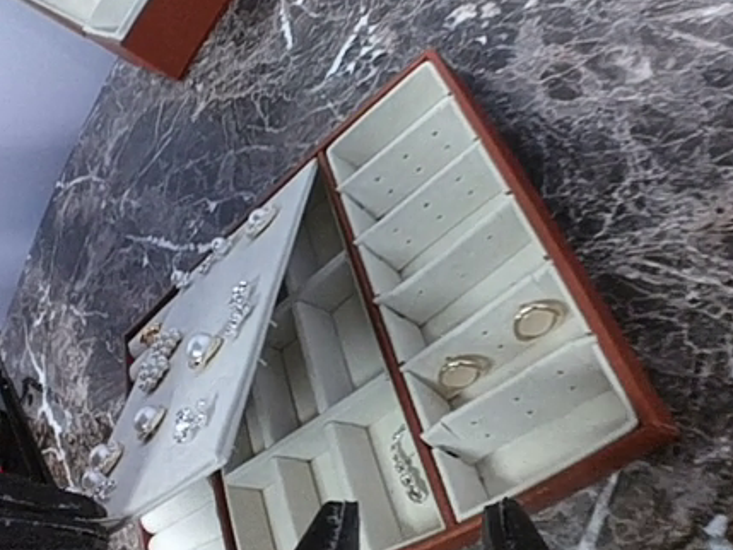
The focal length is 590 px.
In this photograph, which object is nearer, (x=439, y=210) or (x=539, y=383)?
(x=539, y=383)

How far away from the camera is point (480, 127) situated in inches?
7.02

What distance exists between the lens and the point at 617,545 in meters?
0.132

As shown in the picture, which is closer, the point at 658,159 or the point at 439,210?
the point at 658,159

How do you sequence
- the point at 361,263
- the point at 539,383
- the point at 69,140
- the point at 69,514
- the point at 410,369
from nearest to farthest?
the point at 69,514
the point at 539,383
the point at 410,369
the point at 361,263
the point at 69,140

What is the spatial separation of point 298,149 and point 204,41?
7.93 inches

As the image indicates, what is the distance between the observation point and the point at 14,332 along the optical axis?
1.711 feet

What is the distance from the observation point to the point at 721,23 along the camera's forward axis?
152 millimetres

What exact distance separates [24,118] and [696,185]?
662 mm

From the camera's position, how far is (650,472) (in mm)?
133

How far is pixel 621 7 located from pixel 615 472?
0.156 metres

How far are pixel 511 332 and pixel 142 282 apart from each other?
25.9cm

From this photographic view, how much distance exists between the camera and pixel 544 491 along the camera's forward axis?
0.431ft

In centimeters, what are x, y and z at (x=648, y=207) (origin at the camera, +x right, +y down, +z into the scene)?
(8.1, -1.9, 15.5)

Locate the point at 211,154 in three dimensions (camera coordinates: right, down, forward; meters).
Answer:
(-0.094, -0.071, 0.340)

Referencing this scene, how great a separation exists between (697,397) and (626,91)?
0.100 metres

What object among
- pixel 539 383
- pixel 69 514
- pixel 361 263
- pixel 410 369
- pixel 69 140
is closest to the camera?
pixel 69 514

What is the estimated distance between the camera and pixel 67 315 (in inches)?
16.71

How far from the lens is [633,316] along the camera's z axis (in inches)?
5.88

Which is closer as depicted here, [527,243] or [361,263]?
[527,243]

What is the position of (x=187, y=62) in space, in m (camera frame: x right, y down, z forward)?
(-0.140, -0.160, 0.415)

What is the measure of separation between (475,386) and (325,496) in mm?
67

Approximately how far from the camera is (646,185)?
157mm
